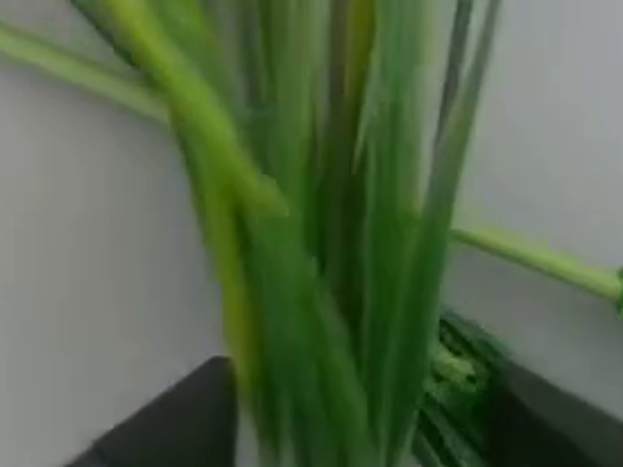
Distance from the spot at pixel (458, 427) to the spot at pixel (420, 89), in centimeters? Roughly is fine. 5 cm
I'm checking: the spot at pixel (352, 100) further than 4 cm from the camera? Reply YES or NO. YES
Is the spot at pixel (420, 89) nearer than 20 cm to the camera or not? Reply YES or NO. YES
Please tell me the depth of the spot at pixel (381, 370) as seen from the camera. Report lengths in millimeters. 105 mm
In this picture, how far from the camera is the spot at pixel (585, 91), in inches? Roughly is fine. 5 in
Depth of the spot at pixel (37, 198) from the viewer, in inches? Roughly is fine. 5 in
